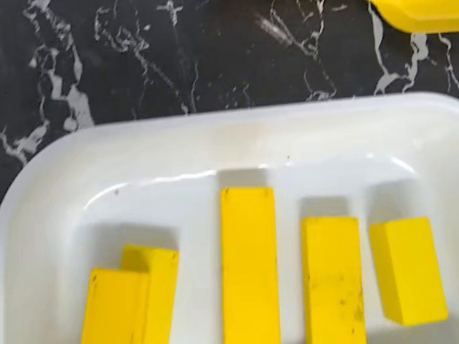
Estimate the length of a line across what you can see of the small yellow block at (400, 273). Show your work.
True size ≈ 3.0 cm
Opposite edges: (378, 278), (437, 266)
Size in pixels = sqrt((437 - 378)^2 + (278 - 266)^2) = 60 px
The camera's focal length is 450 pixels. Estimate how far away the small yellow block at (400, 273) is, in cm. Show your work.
Distance from the camera = focal length * true size / size in pixels = 450 * 3.0 / 60 = 22.5 cm
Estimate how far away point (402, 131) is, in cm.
22.2
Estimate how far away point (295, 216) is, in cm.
25.7
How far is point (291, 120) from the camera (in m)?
0.20
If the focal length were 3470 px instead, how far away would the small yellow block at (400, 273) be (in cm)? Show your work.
Distance from the camera = focal length * true size / size in pixels = 3470 * 3.0 / 60 = 173.5 cm
